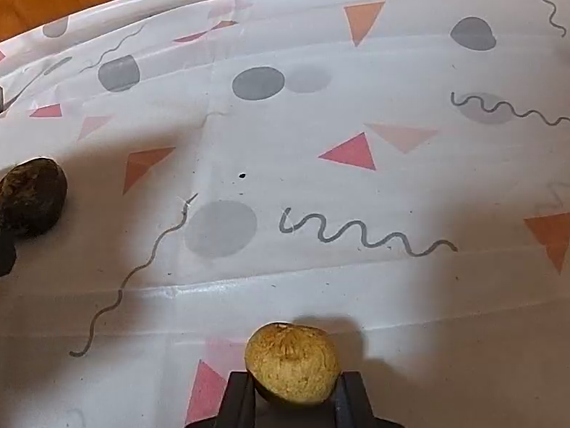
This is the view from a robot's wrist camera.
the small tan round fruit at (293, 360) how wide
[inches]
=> Approx. 1.0 in
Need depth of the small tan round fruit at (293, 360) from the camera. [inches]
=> Approx. 4.6 in
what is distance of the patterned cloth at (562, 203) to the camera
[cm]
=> Approx. 16.1 cm
